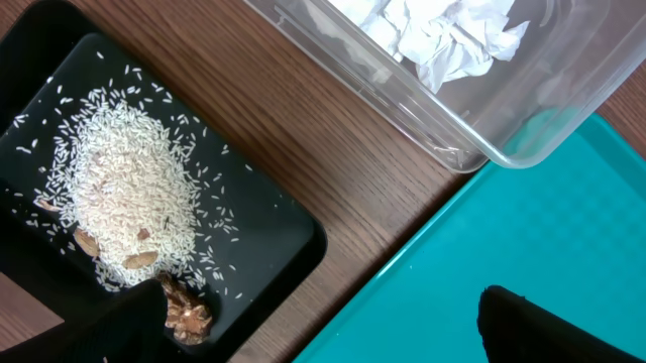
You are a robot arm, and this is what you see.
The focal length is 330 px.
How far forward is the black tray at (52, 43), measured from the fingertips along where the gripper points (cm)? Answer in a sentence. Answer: Measured along the approach axis, the fingertips are short of the black tray at (52, 43) by 20.1 cm.
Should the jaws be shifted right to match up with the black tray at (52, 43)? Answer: No
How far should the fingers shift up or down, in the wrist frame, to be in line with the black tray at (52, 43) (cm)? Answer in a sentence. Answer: Aligning the fingers with the black tray at (52, 43), as seen in the wrist camera, takes a vertical move of 5.8 cm up.
